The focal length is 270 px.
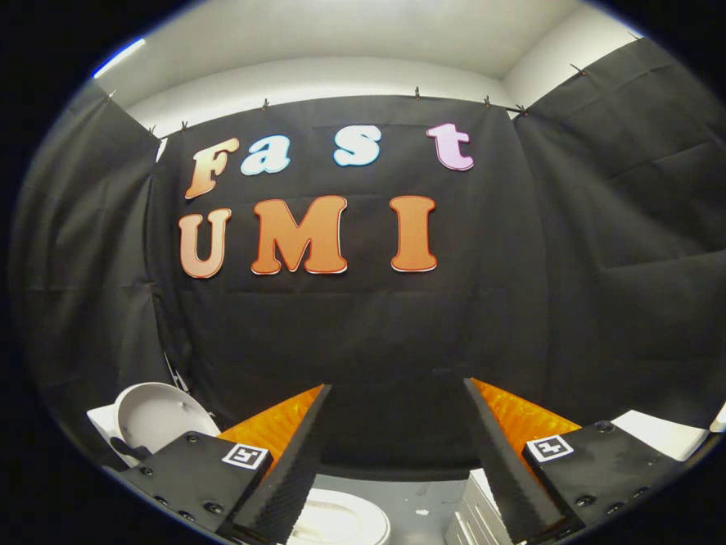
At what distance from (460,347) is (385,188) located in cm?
80.0

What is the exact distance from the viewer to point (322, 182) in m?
1.062

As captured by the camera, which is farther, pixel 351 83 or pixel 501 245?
pixel 351 83

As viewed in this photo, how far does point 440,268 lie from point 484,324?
31.9 cm

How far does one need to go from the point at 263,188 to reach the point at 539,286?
4.184ft

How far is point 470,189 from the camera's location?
1.056 metres

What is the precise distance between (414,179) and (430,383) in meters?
0.976

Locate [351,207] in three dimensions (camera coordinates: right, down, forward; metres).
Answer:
(-0.050, -0.296, 1.046)

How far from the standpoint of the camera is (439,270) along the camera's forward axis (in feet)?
3.342

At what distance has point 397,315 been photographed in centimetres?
100.2

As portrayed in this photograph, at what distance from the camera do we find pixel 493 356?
949 millimetres

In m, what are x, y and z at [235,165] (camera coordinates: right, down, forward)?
(-0.631, -0.583, 1.094)

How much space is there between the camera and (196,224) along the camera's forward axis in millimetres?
1079

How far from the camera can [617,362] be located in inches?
24.75

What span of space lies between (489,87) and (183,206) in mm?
1933

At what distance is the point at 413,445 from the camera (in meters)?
0.922

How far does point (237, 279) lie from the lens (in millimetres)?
1043

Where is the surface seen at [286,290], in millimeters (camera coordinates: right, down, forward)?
(-304, 79, 1024)

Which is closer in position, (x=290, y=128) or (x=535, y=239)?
(x=535, y=239)

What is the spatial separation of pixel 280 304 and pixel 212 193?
699 millimetres
